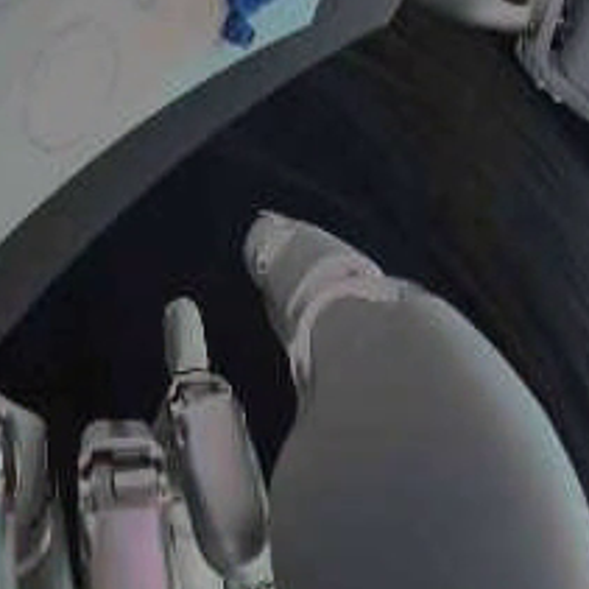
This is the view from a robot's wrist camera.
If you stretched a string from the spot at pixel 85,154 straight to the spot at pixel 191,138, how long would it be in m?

My estimate is 0.15 meters.

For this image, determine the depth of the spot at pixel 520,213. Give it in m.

Somewhere near 1.41 meters.

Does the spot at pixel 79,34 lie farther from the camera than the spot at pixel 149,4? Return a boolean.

false

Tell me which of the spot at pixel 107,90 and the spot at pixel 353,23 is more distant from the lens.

It would be the spot at pixel 353,23.

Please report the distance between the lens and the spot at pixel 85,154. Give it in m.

Looks like 0.22 meters.

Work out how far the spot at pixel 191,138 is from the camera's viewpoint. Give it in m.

The spot at pixel 191,138 sits about 0.35 meters away.

